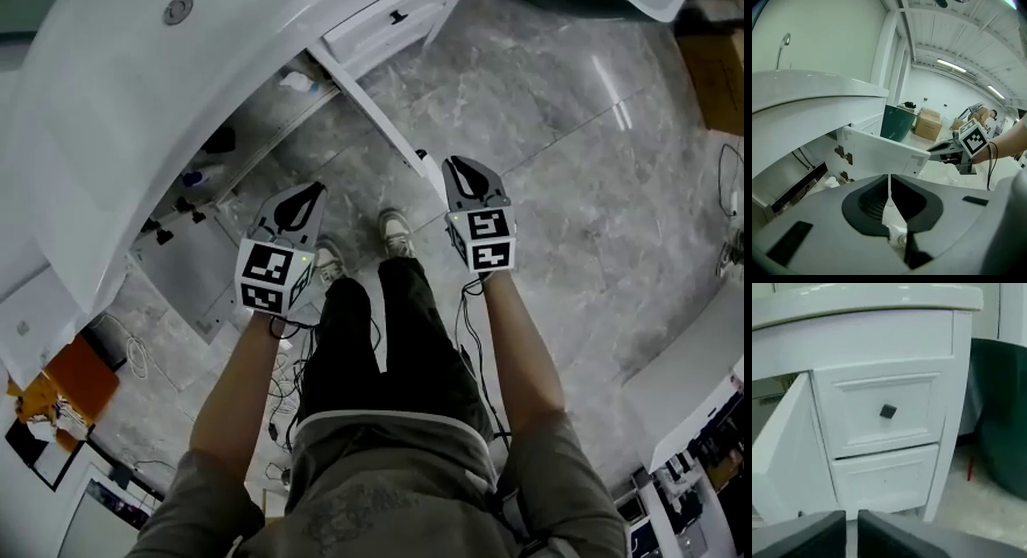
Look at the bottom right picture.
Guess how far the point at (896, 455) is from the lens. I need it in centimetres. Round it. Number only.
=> 46
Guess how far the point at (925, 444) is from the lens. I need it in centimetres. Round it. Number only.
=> 48
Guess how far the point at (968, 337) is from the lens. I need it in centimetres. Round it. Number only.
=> 36
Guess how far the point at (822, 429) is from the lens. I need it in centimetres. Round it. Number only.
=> 36
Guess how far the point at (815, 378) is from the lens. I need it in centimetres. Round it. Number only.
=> 30
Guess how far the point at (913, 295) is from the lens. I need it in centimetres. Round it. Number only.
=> 29
